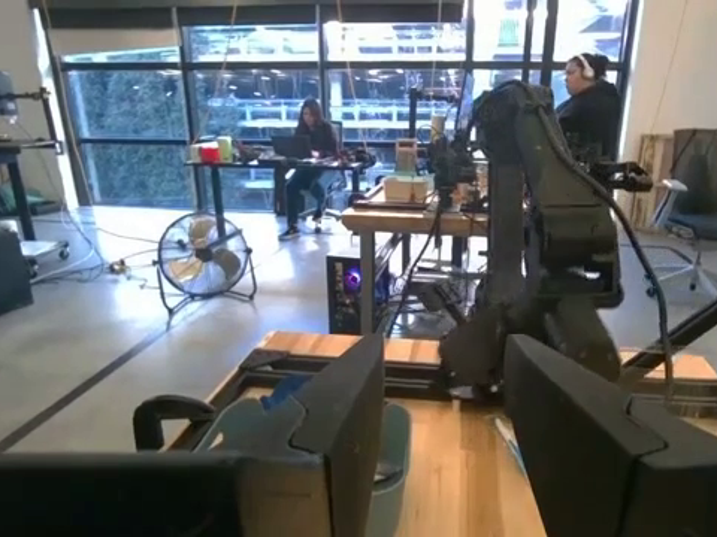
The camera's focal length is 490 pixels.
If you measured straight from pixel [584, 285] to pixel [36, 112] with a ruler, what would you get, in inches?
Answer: Around 190.7 in, point to point.
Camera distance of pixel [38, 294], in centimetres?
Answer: 366.1 cm, roughly.
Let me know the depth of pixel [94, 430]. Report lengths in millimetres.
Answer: Its depth is about 2100 mm.
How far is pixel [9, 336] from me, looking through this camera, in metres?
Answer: 3.019 m from the camera.
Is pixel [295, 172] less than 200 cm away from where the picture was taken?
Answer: No.
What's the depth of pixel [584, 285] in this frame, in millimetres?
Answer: Maybe 406 mm.
